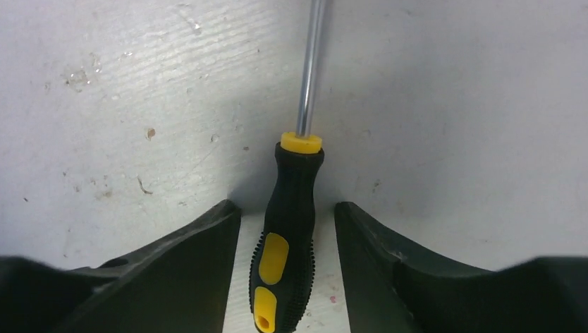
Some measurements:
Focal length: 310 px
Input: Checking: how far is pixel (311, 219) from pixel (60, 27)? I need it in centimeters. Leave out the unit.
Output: 12.6
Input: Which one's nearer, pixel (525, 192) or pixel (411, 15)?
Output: pixel (411, 15)
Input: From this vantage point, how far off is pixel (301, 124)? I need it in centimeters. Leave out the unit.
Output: 13.2
